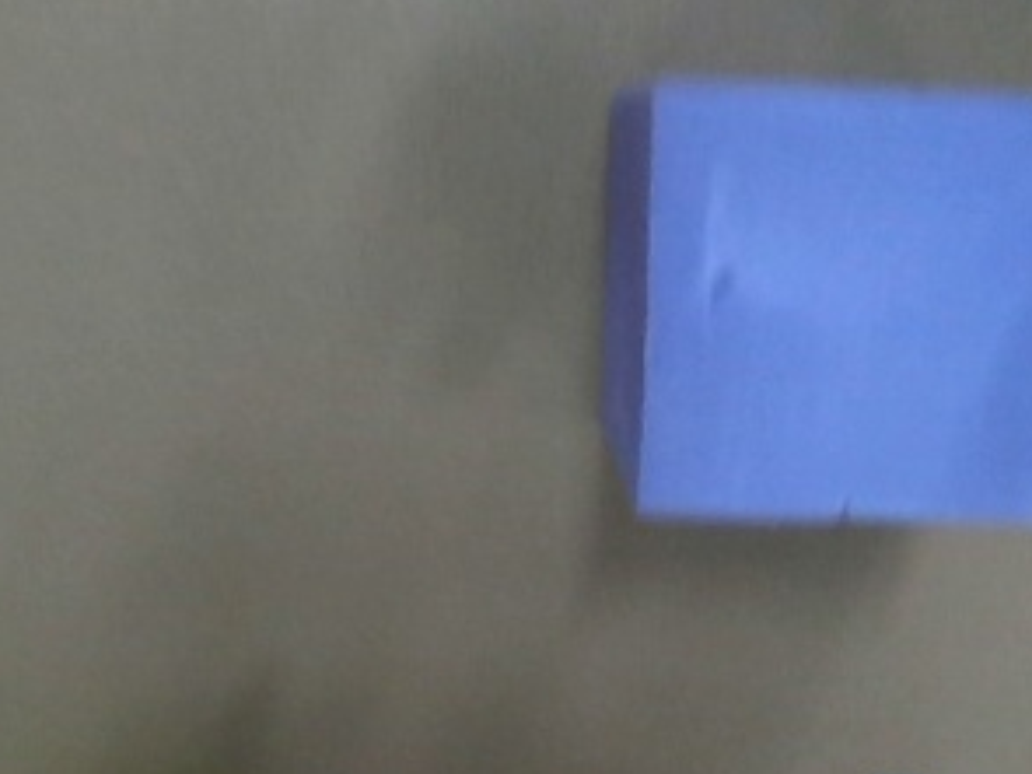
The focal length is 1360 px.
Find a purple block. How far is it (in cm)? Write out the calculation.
Location: (841, 260)
Opposite edges: (834, 520), (846, 90)
Size in pixels = √((846 − 834)² + (520 − 90)²) = 430 px
True size ≈ 6.0 cm
Depth = focal length × true size ÷ size in pixels = 1360 × 6.0 ÷ 430 = 19.0 cm
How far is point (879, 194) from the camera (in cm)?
18.5
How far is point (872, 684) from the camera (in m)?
0.256
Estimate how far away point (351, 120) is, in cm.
23.8
